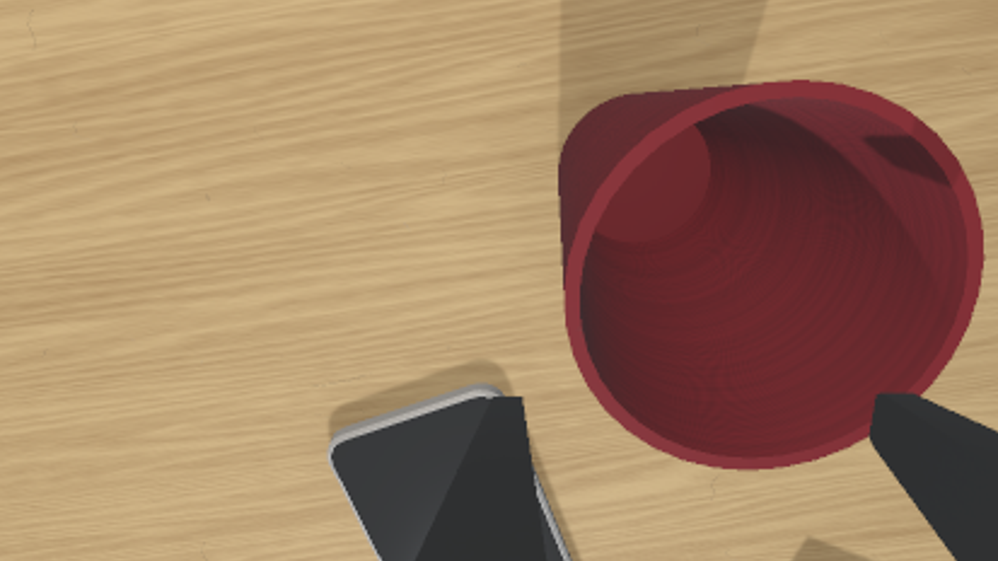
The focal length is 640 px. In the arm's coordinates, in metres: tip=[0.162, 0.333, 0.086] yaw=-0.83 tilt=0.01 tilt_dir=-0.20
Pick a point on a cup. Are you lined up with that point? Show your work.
Cup: at (762, 264)
Spot straight below the gripper: (595, 239)
Offset right in the picture ≈ 0.041 m
Offset up in the picture ≈ 0.003 m
Picture right, in the arm's axes = (cos(yaw), sin(yaw)) = (cos(-0.83), sin(-0.83)) = (0.675, -0.738)
Picture up, in the arm's axes = (-sin(yaw), cos(yaw)) = (0.738, 0.675)
Move = offset right * picture right + offset up * picture up = 0.041 * (0.675, -0.738) + 0.003 * (0.738, 0.675) = (0.030, -0.028) m
New position = tip + move = (0.162, 0.333) + (0.030, -0.028) = (0.192, 0.305) m
Length of the move = sqrt(0.030^2 + (-0.028)^2) = 0.041 m
Lined up (within 0.02 m)? 0.041 >= 0.02, so no
